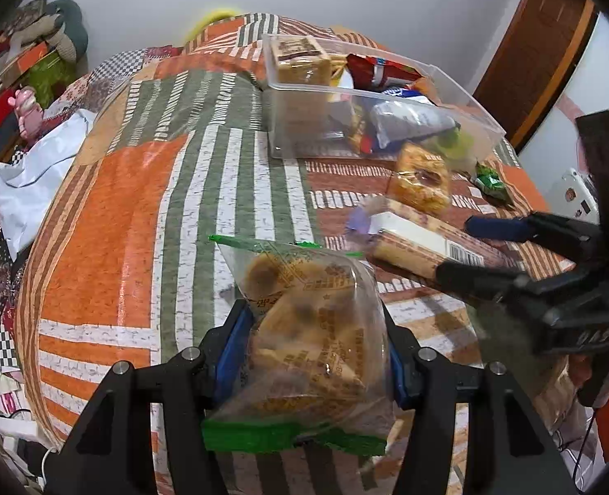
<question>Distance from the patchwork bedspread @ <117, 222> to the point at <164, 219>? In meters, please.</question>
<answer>0.058</answer>
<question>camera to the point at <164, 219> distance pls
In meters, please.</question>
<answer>0.147</answer>
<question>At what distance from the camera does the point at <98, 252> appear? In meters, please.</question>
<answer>0.143</answer>
